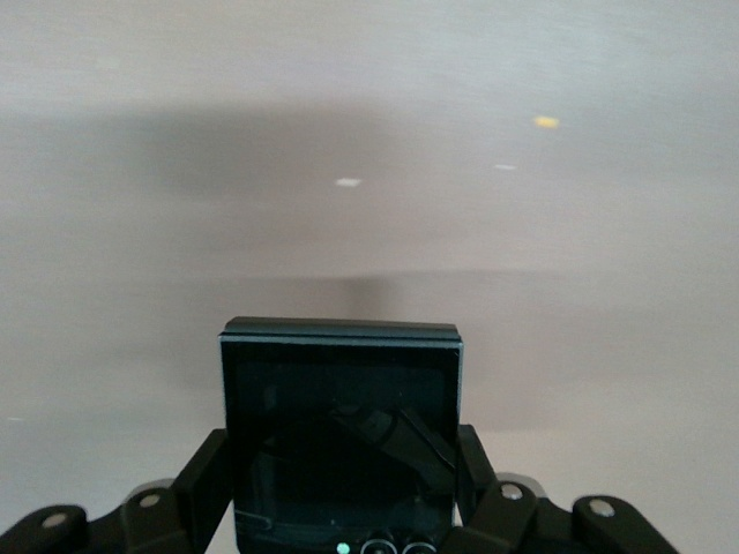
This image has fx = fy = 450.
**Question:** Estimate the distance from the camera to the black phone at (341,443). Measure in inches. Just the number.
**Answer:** 5.3

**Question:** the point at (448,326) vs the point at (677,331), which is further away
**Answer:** point at (677,331)

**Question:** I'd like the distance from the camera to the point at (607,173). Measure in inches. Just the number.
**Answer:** 7.0

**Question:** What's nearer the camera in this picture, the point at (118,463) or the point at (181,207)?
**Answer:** point at (181,207)

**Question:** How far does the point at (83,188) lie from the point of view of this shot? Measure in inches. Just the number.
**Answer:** 7.0

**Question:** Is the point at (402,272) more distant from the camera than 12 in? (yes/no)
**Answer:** no

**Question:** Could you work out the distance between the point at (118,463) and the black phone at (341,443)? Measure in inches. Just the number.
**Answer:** 6.4

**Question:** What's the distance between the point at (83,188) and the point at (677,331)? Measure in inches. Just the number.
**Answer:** 10.4

